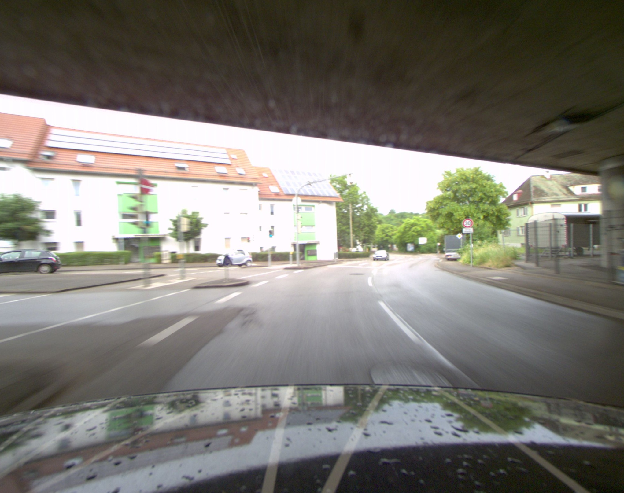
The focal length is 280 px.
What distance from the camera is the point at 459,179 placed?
138ft

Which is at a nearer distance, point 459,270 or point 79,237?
point 459,270

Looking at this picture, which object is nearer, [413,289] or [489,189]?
[413,289]

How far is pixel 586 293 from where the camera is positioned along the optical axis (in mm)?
8362

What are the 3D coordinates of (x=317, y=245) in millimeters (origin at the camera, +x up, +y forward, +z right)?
(95, 39611, 505)

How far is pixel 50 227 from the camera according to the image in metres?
21.9

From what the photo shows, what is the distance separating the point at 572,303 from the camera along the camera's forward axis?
7.38m

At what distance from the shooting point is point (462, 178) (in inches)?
1661

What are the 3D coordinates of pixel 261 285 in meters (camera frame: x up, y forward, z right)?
(-1.61, 11.35, -2.16)

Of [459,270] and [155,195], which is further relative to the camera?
[155,195]

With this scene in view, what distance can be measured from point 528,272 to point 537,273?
0.56 metres

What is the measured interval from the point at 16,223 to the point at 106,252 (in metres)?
5.86

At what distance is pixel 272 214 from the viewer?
1534 inches

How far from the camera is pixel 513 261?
58.8 ft

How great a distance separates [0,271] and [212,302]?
15.7 meters

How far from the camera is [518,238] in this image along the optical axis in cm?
4603

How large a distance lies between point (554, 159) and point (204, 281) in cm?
1443

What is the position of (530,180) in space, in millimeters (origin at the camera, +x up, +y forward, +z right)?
(10250, 46209, 33750)

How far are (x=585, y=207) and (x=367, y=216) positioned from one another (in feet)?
103

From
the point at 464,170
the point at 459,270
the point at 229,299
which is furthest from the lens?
the point at 464,170

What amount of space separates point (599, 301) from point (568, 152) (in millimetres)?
5319

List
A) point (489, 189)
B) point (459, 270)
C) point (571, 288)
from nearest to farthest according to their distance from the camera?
point (571, 288), point (459, 270), point (489, 189)

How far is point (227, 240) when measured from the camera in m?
30.1
